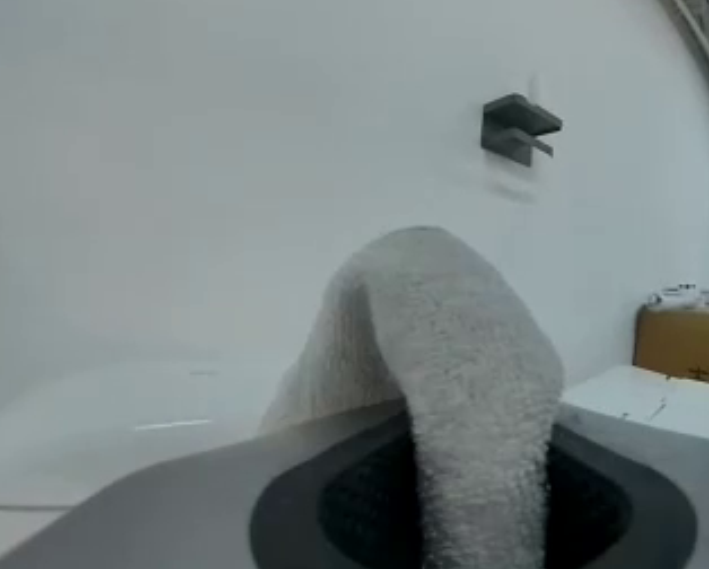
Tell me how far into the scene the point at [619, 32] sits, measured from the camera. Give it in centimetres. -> 90.5 centimetres
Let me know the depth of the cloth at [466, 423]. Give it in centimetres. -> 6.8 centimetres
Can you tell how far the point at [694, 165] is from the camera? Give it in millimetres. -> 1359 millimetres
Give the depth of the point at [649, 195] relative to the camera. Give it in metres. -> 1.053 metres
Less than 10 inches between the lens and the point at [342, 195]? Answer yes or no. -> No
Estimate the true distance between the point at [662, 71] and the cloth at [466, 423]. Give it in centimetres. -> 225.9 centimetres
